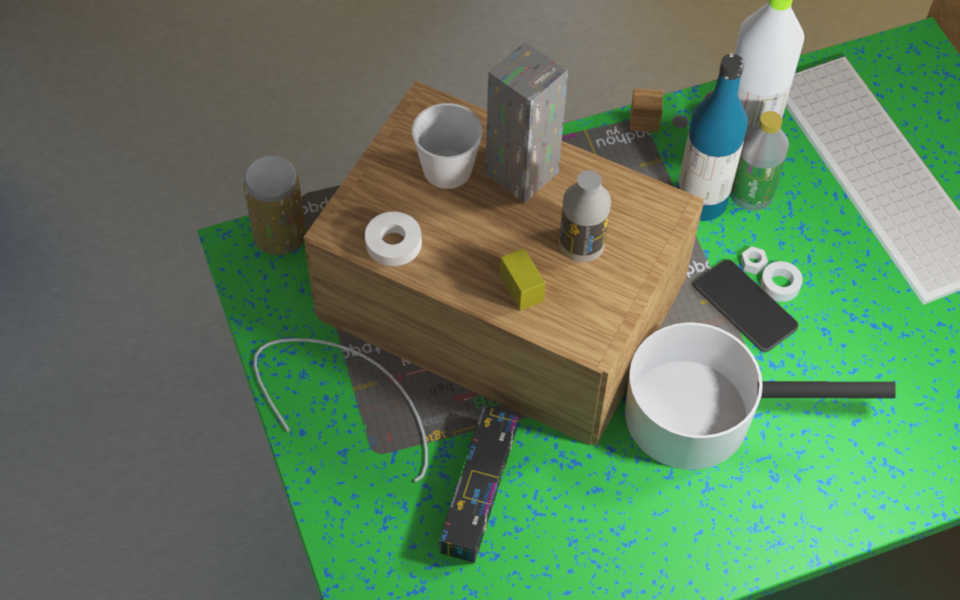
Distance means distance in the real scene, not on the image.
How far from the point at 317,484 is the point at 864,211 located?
882mm

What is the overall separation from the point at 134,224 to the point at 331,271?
1171 millimetres

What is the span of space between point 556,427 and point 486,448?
110mm

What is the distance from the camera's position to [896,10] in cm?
338.9

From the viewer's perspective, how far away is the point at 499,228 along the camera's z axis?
1.98 meters

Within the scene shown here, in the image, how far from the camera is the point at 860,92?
233.4 centimetres

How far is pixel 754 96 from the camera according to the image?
7.065 ft

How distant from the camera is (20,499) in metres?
2.73

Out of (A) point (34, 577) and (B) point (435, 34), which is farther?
(B) point (435, 34)

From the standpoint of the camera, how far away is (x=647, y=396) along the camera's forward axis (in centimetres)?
205.9

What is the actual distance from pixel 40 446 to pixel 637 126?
1257mm

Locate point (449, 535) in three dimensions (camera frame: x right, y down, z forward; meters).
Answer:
(-0.038, 0.294, 1.907)

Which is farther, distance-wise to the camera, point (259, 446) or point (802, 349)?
point (259, 446)

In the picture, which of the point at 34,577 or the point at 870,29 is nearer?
the point at 34,577

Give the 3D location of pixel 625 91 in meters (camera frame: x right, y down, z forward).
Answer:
(0.308, -0.442, 3.252)

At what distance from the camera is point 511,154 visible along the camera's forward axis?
1.94 metres

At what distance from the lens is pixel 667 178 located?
2262mm

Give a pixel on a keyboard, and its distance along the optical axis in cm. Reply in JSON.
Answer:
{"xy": [880, 175], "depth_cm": 224.9}
